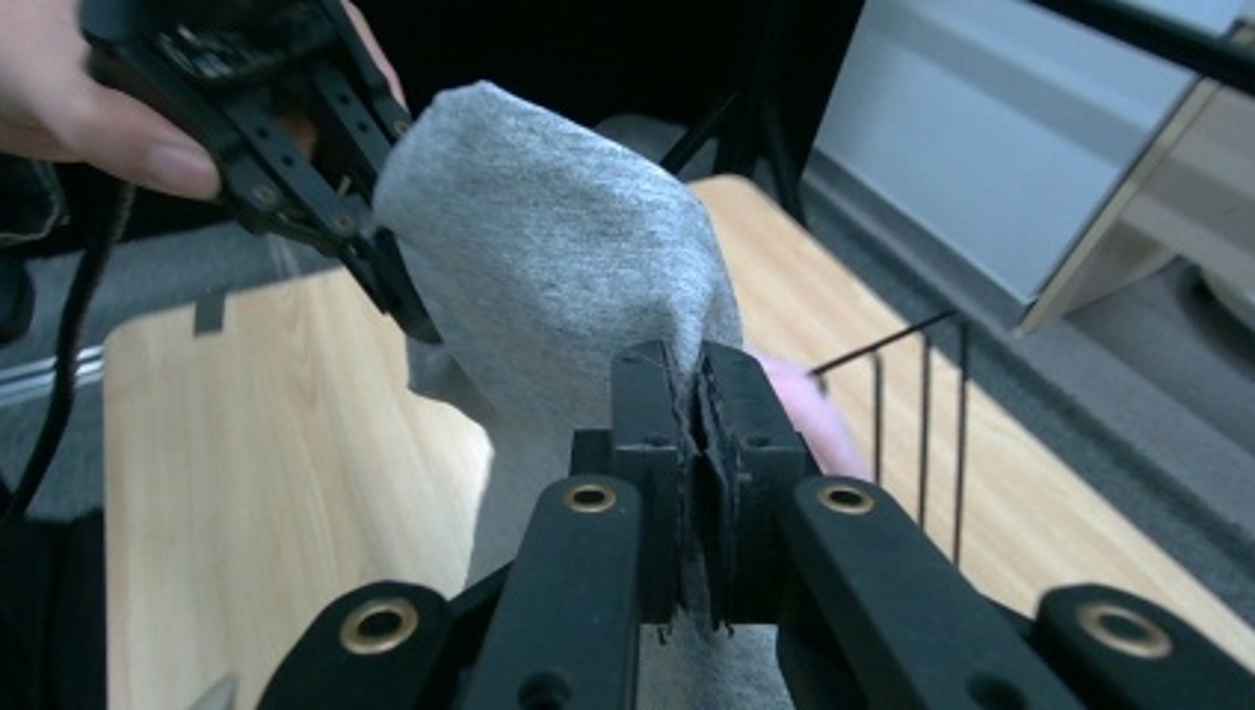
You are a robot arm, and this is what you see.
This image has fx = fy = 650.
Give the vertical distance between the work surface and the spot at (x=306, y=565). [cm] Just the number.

0.0

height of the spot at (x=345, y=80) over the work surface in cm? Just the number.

27.6

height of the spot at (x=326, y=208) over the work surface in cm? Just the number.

25.7

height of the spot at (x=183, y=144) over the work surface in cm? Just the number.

27.5

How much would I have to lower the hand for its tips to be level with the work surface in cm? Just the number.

29.0

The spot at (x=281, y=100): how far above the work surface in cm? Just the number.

27.3

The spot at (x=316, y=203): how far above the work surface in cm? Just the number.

25.9

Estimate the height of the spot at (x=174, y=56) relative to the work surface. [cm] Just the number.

29.4

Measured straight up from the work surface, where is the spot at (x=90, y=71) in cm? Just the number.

29.0

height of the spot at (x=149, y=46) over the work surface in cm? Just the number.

29.5

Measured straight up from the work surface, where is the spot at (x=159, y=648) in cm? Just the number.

0.0

